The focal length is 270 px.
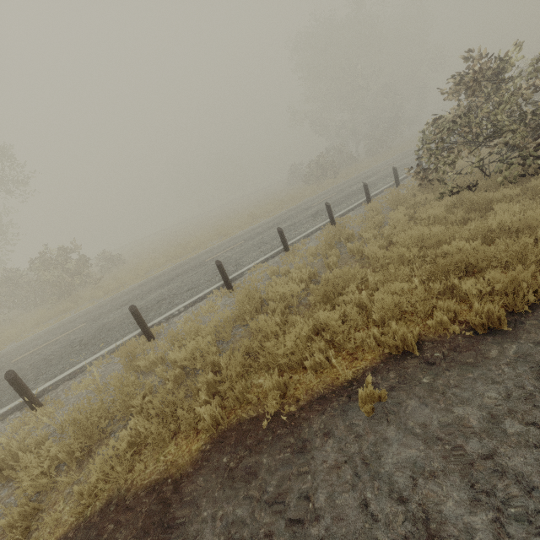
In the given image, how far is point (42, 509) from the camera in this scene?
11.8 ft

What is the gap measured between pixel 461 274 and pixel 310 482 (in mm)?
3872

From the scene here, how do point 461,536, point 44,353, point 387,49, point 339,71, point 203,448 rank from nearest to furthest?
point 461,536, point 203,448, point 44,353, point 339,71, point 387,49

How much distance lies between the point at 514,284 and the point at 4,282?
81.9 ft

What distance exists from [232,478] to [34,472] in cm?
275

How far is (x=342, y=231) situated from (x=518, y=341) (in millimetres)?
5713

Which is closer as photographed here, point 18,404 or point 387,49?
point 18,404

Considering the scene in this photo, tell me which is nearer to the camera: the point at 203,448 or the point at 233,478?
the point at 233,478

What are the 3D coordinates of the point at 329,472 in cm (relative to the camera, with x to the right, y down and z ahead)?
(64, 217, 289)

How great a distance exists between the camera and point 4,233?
69.1 ft

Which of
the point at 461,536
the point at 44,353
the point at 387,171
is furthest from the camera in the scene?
the point at 387,171

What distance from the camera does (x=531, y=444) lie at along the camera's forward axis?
2512mm

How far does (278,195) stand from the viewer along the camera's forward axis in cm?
3134

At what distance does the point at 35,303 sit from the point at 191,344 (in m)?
18.4

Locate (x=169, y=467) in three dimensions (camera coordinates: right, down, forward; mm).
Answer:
(-1343, 2635, 3596)

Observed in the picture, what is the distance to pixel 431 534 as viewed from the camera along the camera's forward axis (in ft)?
7.25

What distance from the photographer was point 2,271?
57.6 ft

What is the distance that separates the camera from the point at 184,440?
3928 millimetres

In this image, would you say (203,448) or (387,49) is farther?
(387,49)

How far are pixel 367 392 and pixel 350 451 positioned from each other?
68cm

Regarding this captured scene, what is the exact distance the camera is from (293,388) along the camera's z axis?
3.99 meters

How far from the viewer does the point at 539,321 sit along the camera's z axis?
365 cm

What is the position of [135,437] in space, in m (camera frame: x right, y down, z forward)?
(-2.02, 2.52, 4.06)
